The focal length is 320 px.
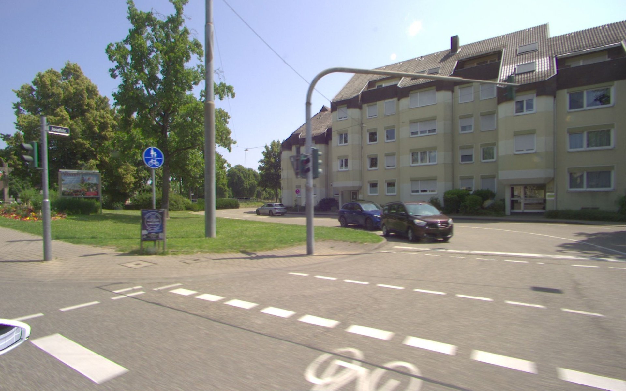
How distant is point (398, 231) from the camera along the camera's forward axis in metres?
14.4

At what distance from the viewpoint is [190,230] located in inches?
630

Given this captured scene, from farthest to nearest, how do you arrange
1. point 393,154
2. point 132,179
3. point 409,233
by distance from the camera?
point 132,179 → point 393,154 → point 409,233

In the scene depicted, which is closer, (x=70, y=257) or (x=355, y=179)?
(x=70, y=257)

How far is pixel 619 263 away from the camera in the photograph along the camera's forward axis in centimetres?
808

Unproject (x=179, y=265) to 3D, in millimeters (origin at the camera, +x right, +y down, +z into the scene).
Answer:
(-3359, 1525, 8004)

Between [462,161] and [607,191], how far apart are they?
1063 centimetres

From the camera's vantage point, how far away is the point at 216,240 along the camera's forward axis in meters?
11.6

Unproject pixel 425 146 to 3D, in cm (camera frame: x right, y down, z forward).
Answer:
(1069, -499, 3040)

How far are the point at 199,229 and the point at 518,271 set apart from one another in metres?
14.2

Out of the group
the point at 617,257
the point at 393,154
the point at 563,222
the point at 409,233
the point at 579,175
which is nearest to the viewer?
the point at 617,257

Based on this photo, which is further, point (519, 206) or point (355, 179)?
point (355, 179)

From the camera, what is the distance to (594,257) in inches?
355

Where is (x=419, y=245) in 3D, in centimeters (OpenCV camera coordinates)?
(409, 162, 1231)

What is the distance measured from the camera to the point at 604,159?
2162 cm

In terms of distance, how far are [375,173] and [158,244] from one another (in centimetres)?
2755

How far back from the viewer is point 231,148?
64202 mm

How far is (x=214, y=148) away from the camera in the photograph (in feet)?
41.3

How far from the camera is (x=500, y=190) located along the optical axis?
1103 inches

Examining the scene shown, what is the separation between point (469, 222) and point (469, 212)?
12.5 ft

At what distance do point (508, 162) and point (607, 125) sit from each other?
20.2 feet

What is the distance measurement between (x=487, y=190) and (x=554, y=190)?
15.4ft

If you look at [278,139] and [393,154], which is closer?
[393,154]
